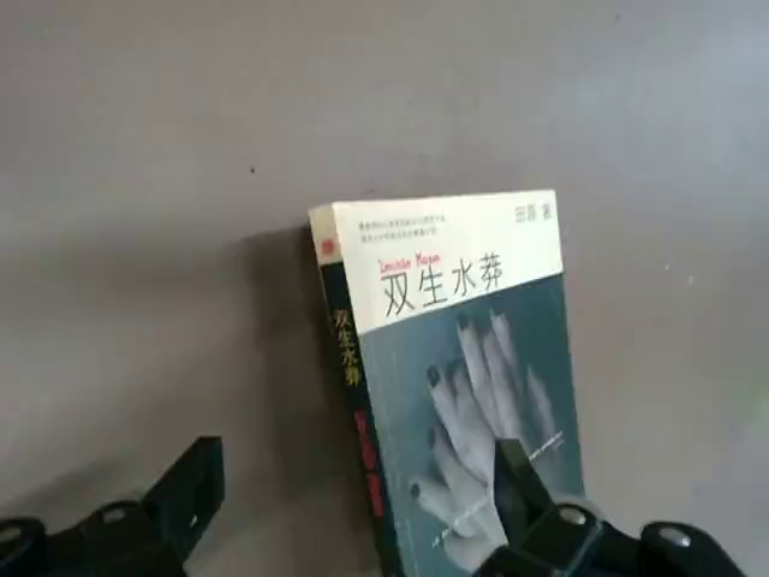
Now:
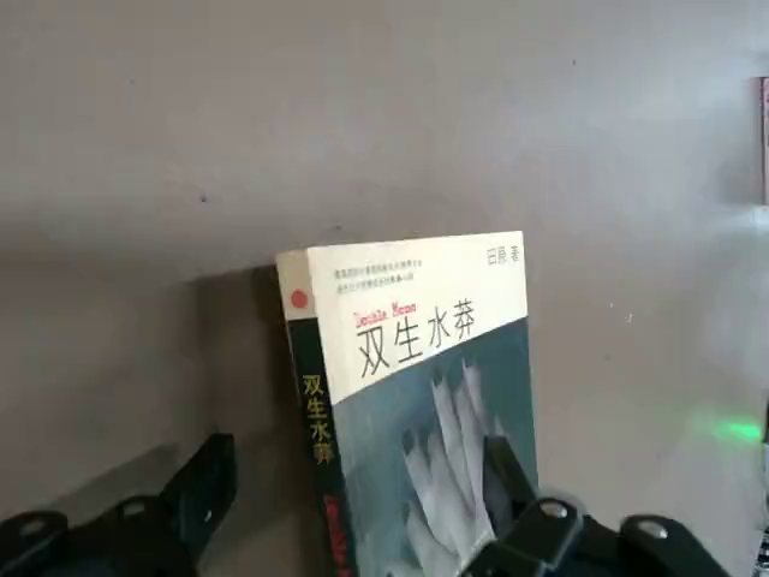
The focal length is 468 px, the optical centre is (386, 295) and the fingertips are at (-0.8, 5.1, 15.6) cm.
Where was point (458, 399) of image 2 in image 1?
[486, 344]
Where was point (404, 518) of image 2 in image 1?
[430, 443]
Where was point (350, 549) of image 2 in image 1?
[377, 457]
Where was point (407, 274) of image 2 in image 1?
[431, 228]
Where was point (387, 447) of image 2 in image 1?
[413, 378]
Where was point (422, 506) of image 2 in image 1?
[448, 434]
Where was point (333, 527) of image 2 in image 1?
[363, 438]
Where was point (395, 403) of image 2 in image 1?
[421, 341]
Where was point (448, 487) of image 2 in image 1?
[476, 420]
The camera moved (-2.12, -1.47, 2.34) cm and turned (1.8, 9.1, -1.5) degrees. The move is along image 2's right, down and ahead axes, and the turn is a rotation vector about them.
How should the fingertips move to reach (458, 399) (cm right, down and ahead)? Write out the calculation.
In image 1: (486, 344)
Lens distortion: small
Without the rotation = (486, 344) rotated by (-1.8, -9.1, 1.5) degrees = (409, 359)
Parallax in x = 409 - 458 = -49 px
Pixels from centre = 409 - 386 = 23 px
Depth = (focal length * move right - pixels from centre * move ahead) / parallax = (468 * (-2.12) - 23 * 2.34) / (-49) = (-992.16 - 53.82) / (-49) = -1045.98 / (-49) = 21.3 cm
Right of the camera = (x - centre x) * depth / focal length = (458 - 386) * 21.3 / 468 = 3.3 cm
Down from the camera = (y - centre y) * depth / focal length = (399 - 295) * 21.3 / 468 = 4.7 cm
Offset = (right, down, depth) - fingertips = (3.3, 4.7, 21.3) - (-0.8, 5.1, 15.6) = (4.1, -0.4, 5.7) cm
Between the fingers? no
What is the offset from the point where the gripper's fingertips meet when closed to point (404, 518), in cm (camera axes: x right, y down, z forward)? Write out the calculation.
In image 1: (430, 443)
Lens distortion: small
Without the rotation = (430, 443) rotated by (-1.8, -9.1, 1.5) degrees = (351, 459)
Parallax in y = 459 - 518 = -59 px
Pixels from centre = 459 - 295 = 164 px
Depth = (focal length * move down - pixels from centre * move ahead) / parallax = (468 * (-1.47) - 164 * 2.34) / (-59) = (-687.96 - 383.76) / (-59) = -1071.72 / (-59) = 18.2 cm
Right of the camera = (x - centre x) * depth / focal length = (404 - 386) * 18.2 / 468 = 0.7 cm
Down from the camera = (y - centre y) * depth / focal length = (518 - 295) * 18.2 / 468 = 8.7 cm
Offset = (right, down, depth) - fingertips = (0.7, 8.7, 18.2) - (-0.8, 5.1, 15.6) = (1.5, 3.6, 2.6) cm
Between the fingers? no
